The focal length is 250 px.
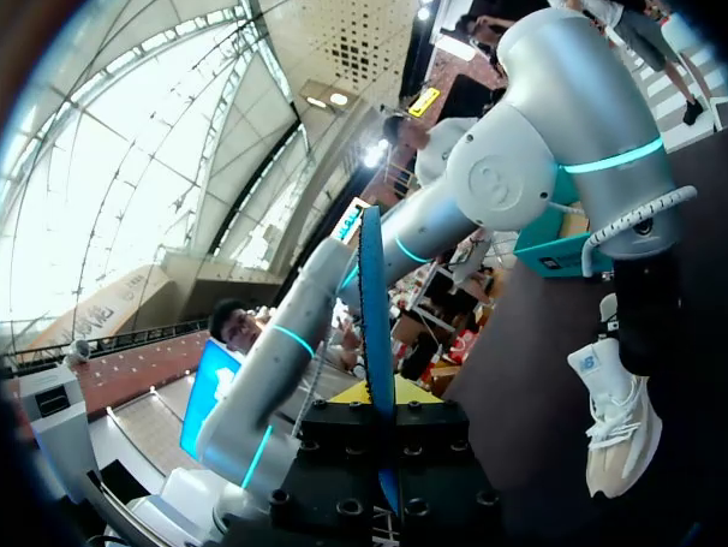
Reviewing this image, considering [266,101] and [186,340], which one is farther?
[266,101]

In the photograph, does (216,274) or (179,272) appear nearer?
(179,272)

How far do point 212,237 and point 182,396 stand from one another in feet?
11.966

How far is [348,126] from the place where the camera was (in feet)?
18.897

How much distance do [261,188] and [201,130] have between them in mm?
2335

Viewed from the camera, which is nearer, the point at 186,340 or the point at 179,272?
the point at 186,340

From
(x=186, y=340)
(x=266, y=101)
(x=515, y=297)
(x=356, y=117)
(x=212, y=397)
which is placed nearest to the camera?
(x=515, y=297)

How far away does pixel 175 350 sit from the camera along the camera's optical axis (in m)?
2.974

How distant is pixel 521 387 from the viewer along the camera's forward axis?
1.572 ft

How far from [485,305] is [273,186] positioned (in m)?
5.582

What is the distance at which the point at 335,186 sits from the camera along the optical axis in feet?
23.510

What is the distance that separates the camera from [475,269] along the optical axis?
7.282 ft

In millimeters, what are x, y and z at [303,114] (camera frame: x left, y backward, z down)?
(1636, -5459, -4064)

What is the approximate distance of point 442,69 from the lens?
4858 mm

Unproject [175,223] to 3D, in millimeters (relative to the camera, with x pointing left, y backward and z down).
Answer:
(3628, -3804, -993)

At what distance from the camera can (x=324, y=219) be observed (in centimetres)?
744.5

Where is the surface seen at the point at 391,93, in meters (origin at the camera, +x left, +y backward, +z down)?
(-0.575, -5.261, -4.625)

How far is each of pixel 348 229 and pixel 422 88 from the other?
459.3cm

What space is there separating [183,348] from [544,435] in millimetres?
4432

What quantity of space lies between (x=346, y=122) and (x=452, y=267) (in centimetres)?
518.1

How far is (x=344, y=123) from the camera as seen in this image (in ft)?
18.493

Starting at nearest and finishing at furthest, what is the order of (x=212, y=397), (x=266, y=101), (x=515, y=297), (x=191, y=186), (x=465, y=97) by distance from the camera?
1. (x=515, y=297)
2. (x=212, y=397)
3. (x=191, y=186)
4. (x=266, y=101)
5. (x=465, y=97)

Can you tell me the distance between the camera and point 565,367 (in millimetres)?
380
